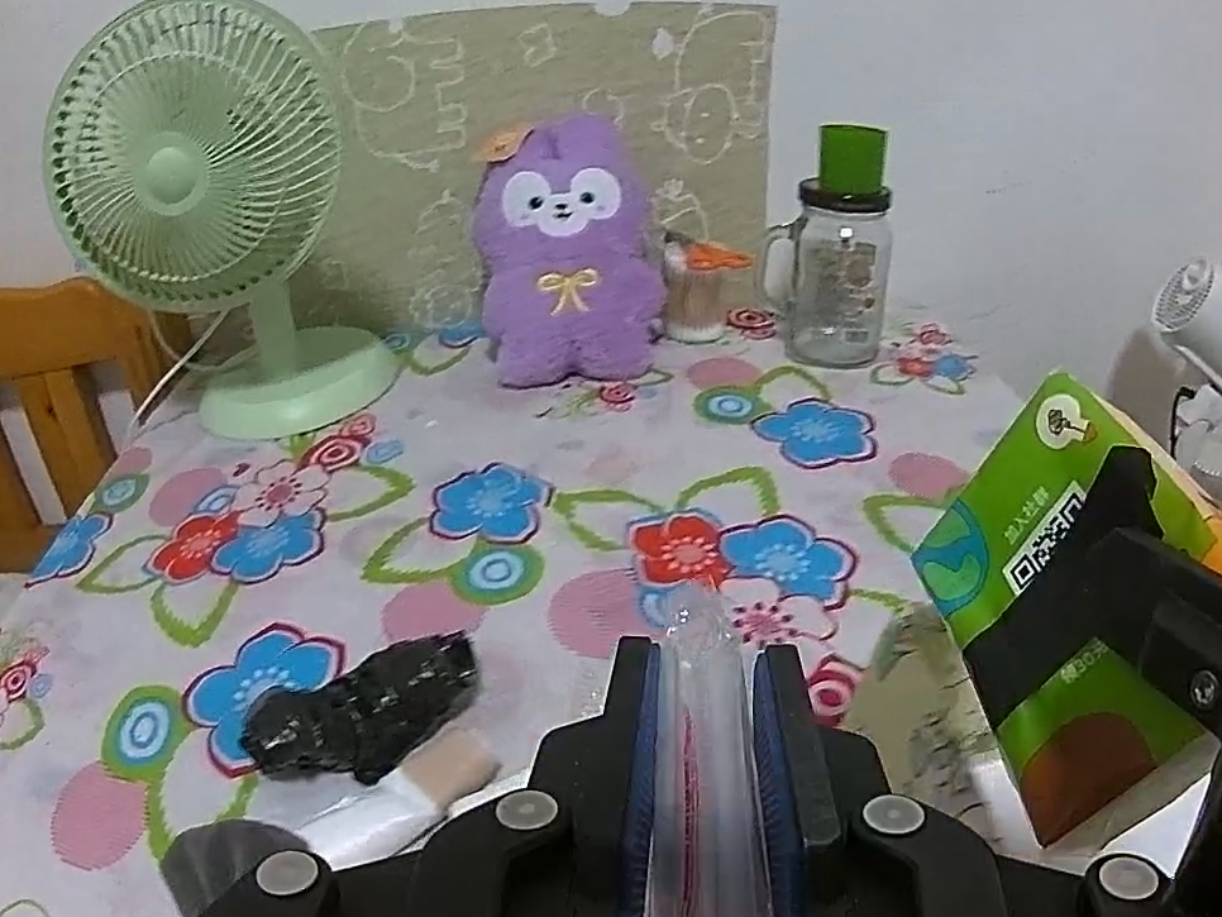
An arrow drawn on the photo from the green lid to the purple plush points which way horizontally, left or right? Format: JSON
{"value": "left"}
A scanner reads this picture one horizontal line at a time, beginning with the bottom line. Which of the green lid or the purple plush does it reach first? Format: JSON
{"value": "the purple plush"}
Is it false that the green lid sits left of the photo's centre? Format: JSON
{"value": "yes"}
